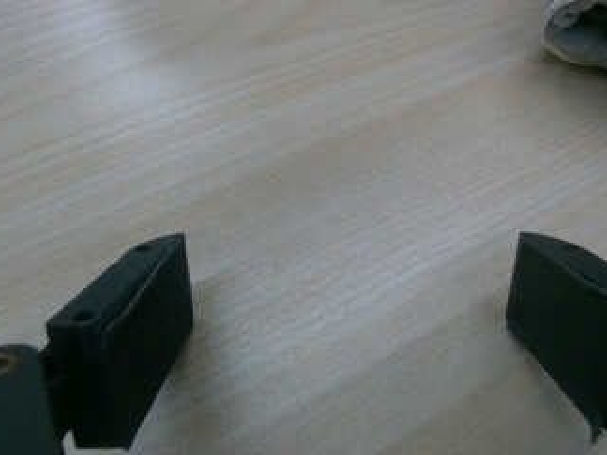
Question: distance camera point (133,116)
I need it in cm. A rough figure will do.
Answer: Depth: 14cm.

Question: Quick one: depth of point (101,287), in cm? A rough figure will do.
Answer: Close to 7cm.

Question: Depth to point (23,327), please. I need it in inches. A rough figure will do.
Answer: Around 4in.

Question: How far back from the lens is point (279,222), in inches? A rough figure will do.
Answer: Estimated at 5in.

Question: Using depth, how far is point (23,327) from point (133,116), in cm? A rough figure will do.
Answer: Estimated: 7cm.

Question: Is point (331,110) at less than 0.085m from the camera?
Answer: no

